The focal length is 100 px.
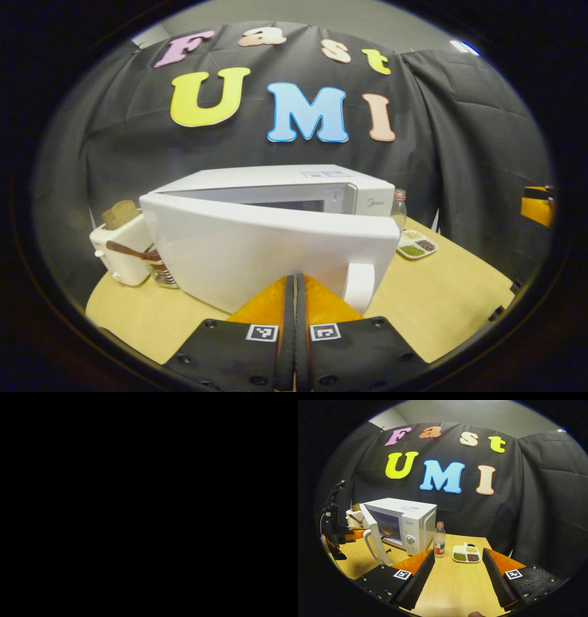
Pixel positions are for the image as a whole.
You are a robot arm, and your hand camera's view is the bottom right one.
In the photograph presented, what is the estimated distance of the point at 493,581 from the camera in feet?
0.216

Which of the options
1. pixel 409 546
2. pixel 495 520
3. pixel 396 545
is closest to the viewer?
pixel 409 546

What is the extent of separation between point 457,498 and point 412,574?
2.448 ft

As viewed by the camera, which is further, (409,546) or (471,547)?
(471,547)

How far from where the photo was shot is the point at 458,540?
666mm

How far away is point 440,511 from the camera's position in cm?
81.7

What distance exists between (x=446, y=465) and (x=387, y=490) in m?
0.617

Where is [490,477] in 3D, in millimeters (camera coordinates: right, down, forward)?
(401, -315, 724)

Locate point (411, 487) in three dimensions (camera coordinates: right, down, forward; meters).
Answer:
(-0.282, -0.209, 0.819)

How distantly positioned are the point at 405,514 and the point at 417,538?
0.124 m

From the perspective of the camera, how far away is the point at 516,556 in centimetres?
53.0

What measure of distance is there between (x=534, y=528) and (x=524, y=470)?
546mm

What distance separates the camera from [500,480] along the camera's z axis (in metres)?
0.709

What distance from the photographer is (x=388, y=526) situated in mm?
495

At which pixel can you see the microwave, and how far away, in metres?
(412,520), 0.370 metres

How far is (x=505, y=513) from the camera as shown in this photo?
0.715 m

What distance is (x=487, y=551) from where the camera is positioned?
11.8 cm

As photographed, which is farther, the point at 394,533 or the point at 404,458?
the point at 404,458
